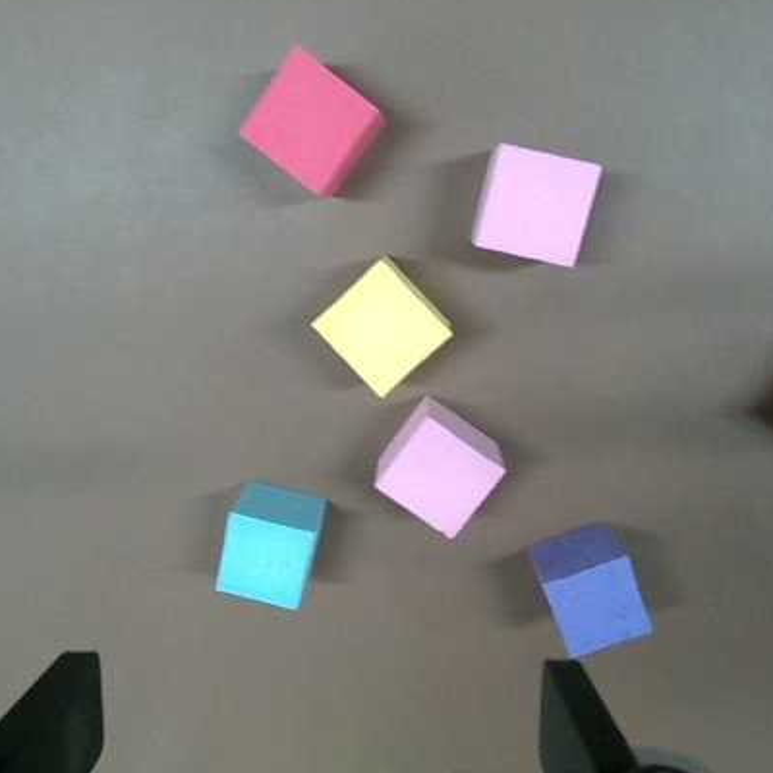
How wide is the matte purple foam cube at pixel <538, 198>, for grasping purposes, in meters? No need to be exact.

0.06 meters or so.

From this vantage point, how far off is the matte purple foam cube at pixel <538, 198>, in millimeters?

Maybe 434 millimeters.

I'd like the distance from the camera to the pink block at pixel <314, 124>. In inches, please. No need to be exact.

Estimated at 17 inches.

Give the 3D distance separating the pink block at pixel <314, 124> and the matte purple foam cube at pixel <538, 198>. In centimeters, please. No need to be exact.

roughly 14 centimeters

